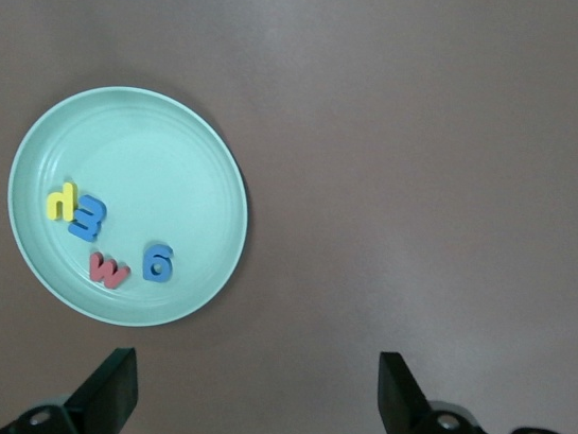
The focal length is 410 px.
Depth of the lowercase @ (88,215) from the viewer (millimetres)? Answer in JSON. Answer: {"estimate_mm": 352}
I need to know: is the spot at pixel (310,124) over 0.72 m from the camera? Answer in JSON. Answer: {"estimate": false}
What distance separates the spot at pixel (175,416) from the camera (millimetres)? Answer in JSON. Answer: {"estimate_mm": 402}
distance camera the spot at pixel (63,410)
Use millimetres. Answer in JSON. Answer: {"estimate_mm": 108}
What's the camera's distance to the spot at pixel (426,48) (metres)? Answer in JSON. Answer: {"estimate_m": 0.329}
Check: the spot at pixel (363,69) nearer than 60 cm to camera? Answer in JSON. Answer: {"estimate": true}
